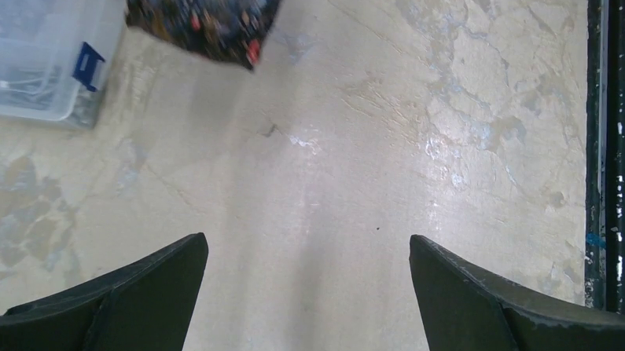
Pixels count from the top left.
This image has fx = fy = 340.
the fabric near <215, 26> left-right relation to gripper	Left
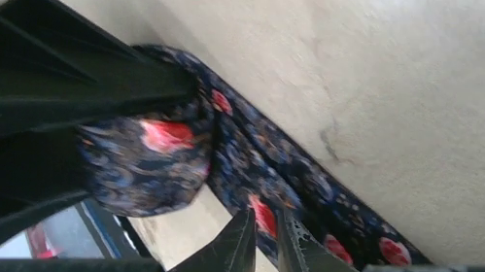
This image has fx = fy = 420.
the fabric near <209, 142> left-right relation to gripper	Left
